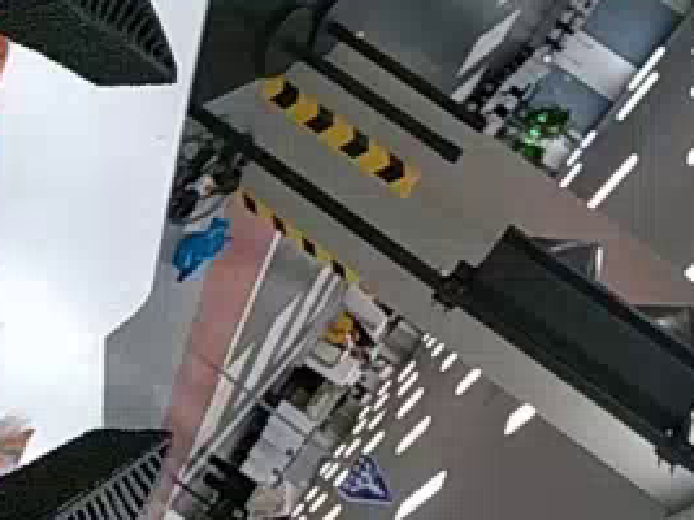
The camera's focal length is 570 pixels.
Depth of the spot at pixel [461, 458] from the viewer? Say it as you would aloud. twenty-two feet
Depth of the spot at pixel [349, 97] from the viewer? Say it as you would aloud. eight feet
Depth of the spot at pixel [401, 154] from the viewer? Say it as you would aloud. eight feet
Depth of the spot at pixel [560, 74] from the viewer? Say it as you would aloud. forty-three feet
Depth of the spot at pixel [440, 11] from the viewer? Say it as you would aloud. fourteen feet
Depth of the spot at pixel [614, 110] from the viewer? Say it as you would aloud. forty-one feet
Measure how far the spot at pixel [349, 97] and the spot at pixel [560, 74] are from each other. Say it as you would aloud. forty feet
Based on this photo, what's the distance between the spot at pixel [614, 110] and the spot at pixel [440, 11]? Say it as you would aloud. thirty-three feet
